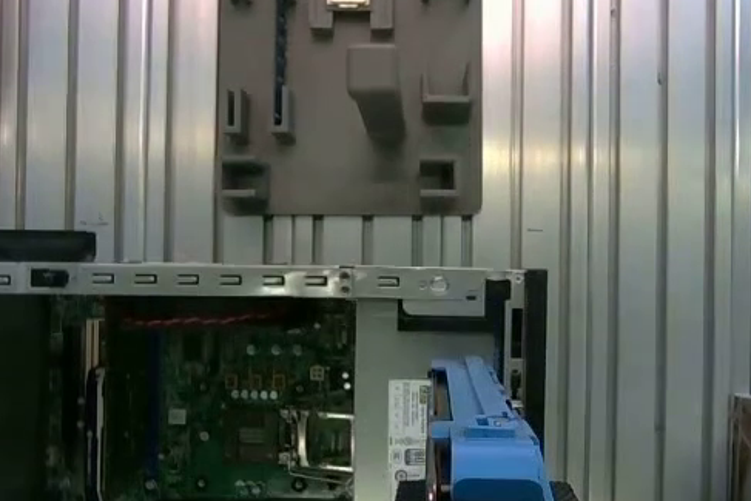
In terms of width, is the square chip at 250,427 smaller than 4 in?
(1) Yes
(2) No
(1) Yes
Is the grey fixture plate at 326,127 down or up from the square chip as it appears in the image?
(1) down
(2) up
(2) up
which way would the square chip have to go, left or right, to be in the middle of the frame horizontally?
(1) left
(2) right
(2) right
